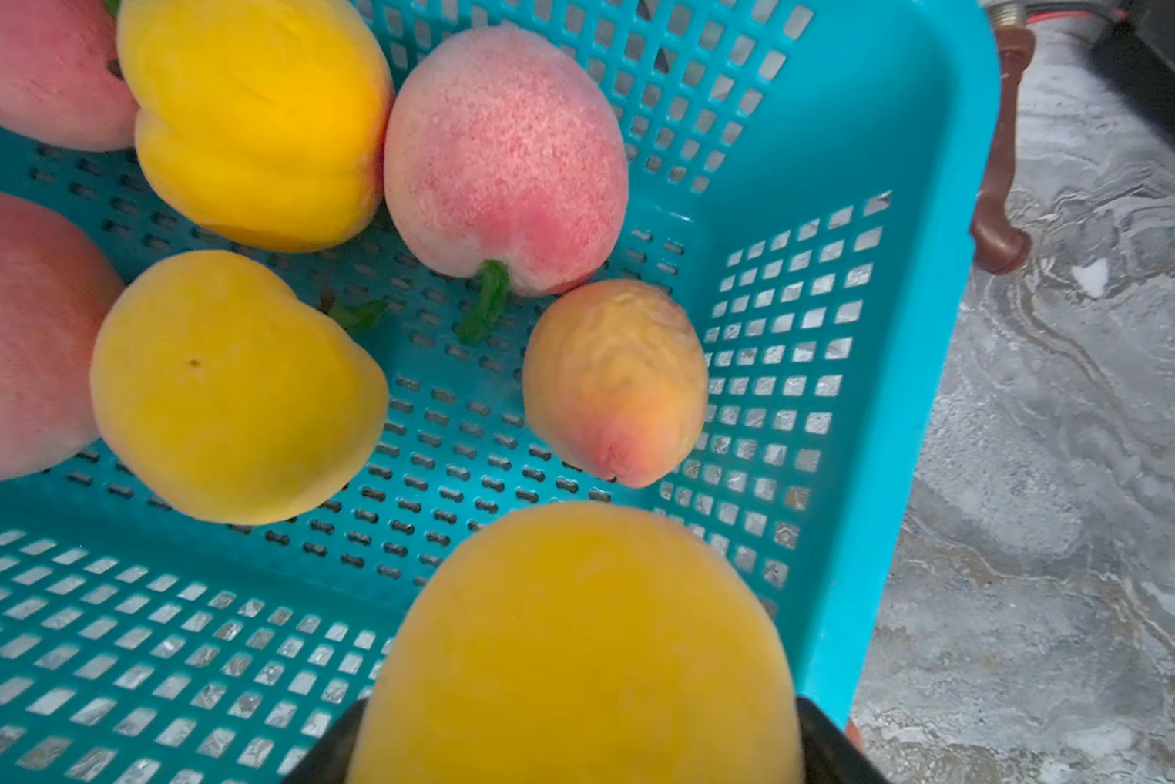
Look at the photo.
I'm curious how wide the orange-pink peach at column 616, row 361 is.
Approximately 6.4 cm.
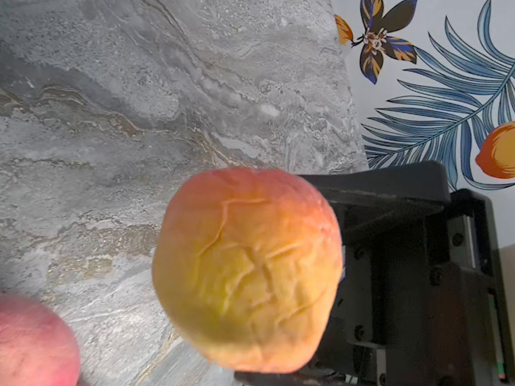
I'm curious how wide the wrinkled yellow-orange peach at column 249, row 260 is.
Approximately 6.2 cm.
